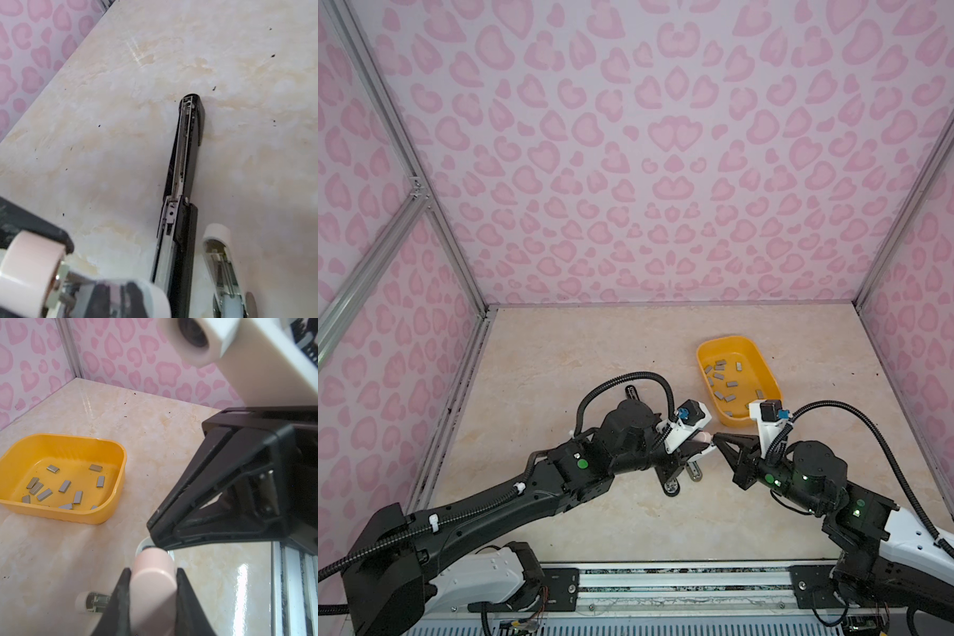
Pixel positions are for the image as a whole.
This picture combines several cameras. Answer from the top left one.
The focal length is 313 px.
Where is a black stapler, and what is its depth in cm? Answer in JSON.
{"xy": [182, 219], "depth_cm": 30.8}
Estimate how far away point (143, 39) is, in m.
0.617
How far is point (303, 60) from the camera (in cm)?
37.6
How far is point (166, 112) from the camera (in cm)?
44.7
